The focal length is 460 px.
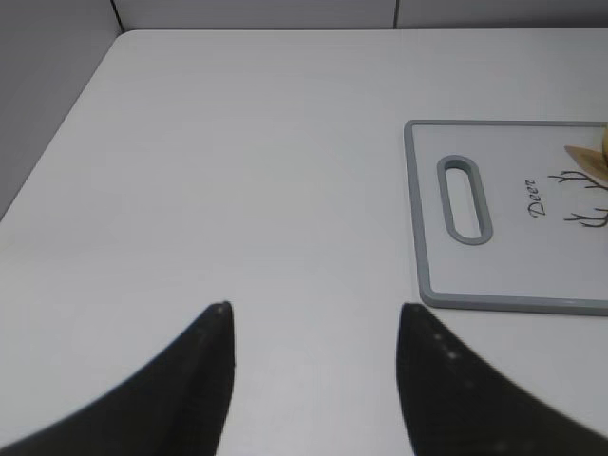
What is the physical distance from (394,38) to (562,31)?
22.4 cm

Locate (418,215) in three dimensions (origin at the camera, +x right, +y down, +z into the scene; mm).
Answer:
(103, 1, 431)

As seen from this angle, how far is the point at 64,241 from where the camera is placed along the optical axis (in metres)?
0.435

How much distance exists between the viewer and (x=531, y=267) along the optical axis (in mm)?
389

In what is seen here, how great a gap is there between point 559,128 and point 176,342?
1.677ft

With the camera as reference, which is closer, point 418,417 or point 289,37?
point 418,417

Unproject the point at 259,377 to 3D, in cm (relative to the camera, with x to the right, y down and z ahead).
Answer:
(-3.5, 12.1, 34.5)

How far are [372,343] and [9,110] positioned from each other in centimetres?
41.2

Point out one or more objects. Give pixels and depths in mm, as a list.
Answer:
- cutting board (494, 302): 370 mm

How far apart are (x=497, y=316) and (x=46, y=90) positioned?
510 millimetres

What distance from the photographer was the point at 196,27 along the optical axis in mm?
679

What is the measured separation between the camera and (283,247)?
0.420 m

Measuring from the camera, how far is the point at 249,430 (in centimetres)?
32.2

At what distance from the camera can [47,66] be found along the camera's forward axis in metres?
0.518

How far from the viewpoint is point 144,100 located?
57.4 cm

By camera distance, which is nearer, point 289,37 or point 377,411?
point 377,411

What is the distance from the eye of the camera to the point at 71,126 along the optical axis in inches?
21.47

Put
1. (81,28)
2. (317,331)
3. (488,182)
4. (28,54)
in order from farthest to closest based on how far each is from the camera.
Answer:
(81,28)
(28,54)
(488,182)
(317,331)
